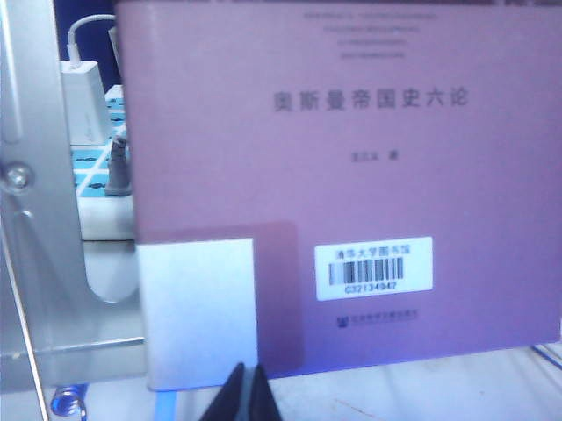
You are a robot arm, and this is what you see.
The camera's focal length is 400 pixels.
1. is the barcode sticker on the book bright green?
no, the sticker is white.
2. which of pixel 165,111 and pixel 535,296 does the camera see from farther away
Pixel 535,296.
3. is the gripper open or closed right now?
it looks closed.
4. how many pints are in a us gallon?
there are 8 pints in a us gallon.
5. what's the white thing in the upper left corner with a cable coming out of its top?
it looks like a white power adapter or charger with a cable plugged into it.
